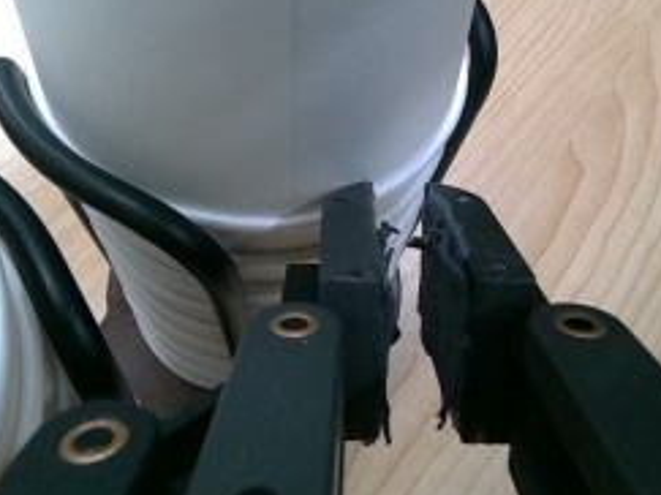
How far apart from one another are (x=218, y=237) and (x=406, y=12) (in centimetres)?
4.7

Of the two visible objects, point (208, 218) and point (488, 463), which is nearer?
point (208, 218)

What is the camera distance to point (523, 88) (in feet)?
0.98

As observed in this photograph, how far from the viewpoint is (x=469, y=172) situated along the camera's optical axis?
0.879 ft

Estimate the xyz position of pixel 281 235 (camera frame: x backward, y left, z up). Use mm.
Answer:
(-94, 8, 2)

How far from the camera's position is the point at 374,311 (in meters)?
0.08

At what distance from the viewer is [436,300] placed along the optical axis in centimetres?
9.2

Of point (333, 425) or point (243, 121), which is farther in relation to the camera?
point (243, 121)

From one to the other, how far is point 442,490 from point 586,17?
0.900 ft

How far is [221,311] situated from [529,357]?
0.167 ft

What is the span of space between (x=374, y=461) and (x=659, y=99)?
0.793 ft

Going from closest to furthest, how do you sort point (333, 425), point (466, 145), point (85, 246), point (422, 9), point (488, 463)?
point (333, 425)
point (422, 9)
point (488, 463)
point (85, 246)
point (466, 145)

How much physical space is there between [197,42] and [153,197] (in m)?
0.03

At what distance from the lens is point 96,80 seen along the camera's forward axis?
87 mm

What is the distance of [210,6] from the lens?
7.2cm

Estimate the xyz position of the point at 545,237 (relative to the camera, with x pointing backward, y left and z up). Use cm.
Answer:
(-25.5, -9.3, 0.4)

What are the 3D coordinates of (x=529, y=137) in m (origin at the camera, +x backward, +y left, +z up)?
(-0.282, -0.096, 0.053)

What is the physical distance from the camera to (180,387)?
19.7 cm

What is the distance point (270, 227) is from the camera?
91 mm

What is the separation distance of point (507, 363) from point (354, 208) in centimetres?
3.1

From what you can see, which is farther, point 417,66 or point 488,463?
point 488,463

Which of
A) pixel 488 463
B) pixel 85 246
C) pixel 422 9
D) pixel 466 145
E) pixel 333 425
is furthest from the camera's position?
pixel 466 145

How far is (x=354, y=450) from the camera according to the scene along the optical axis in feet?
0.67
